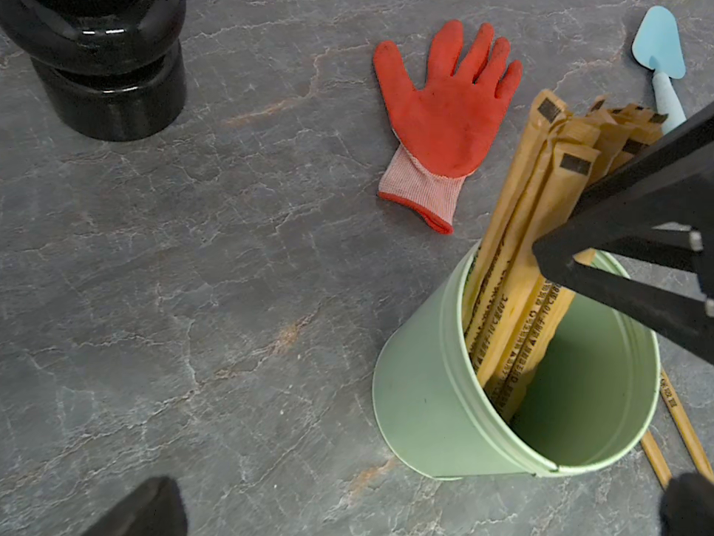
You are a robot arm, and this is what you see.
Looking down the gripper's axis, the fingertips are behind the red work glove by 38 cm.
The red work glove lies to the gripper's right.
